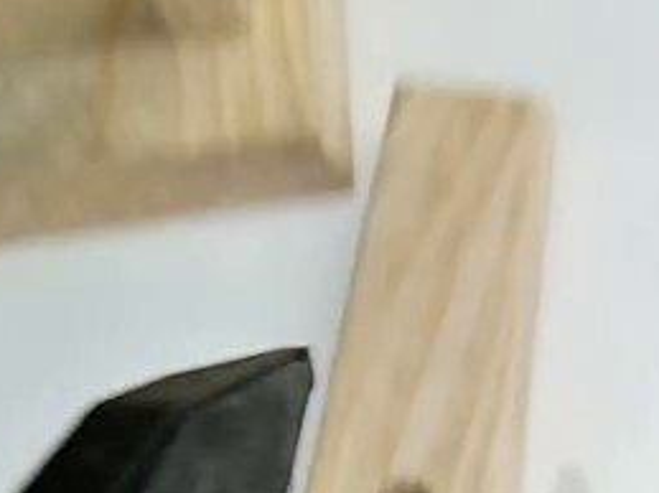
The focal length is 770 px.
range delta the seat board located at (6, 125) minus the point at (395, 153) (cm) ... 3.4
foreground pick, the point at (260, 278) vs the point at (596, 443) ... point at (596, 443)
the point at (589, 400) depth (from camera) (cm) ... 14.3
farther-by the point at (276, 280) vs the point at (209, 377) (cm) ... 9.1
depth at the point at (184, 74) (cm) ... 19.0
distance between the point at (209, 377) and the seat board located at (6, 125) (cm) ... 12.9
